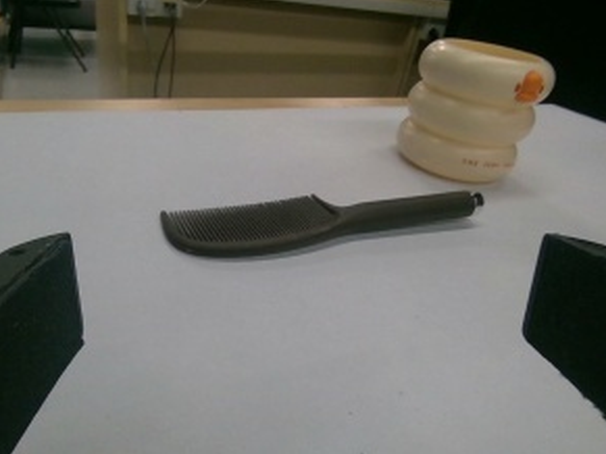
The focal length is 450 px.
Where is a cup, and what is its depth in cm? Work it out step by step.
Location: (471, 109)
Edges: (412, 92), (529, 129)
Apparent size = √((529 - 412)² + (129 - 92)²) = 123 px
Actual size ≈ 9.5 cm
Depth = focal length · actual size / apparent size = 450 · 9.5 / 123 = 34.8 cm
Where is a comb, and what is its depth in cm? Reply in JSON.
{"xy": [313, 217], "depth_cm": 27.7}
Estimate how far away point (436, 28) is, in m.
1.821
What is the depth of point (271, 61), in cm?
168.7
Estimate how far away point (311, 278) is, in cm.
24.1
